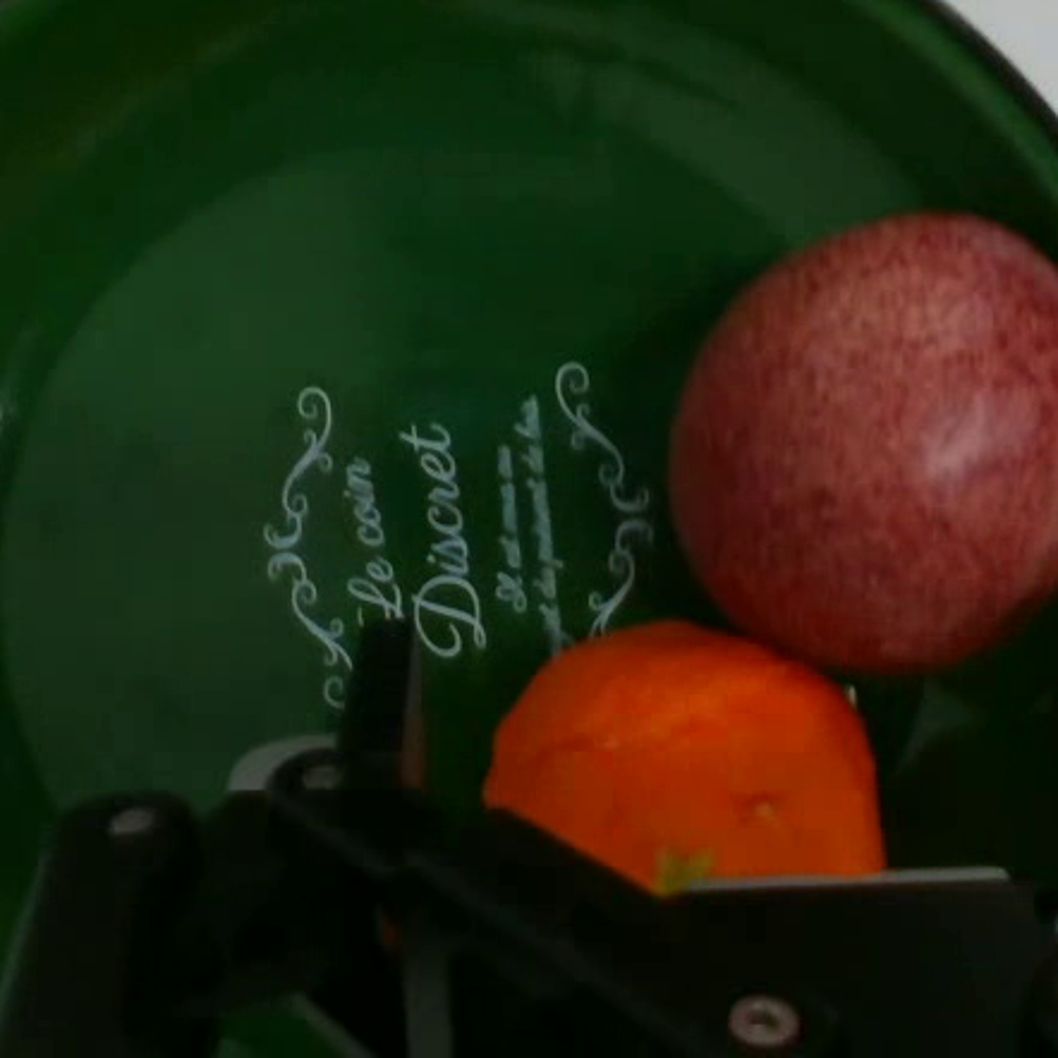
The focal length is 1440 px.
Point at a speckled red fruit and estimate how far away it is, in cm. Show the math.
Position in the image: (898, 400)
Edge pixels: (818, 662), (967, 217)
Apparent size = √((967 − 818)² + (662 − 217)²) = 469 px
Physical size ≈ 6.2 cm
Distance from the camera = focal length × physical size / apparent size = 1440 × 6.2 / 469 = 19.0 cm
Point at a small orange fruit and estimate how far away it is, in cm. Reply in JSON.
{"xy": [680, 752], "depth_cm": 17.8}
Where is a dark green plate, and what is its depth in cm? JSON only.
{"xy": [250, 302], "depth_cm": 24.4}
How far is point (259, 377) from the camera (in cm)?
24.4
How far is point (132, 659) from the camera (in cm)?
24.4
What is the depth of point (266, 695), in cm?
24.2
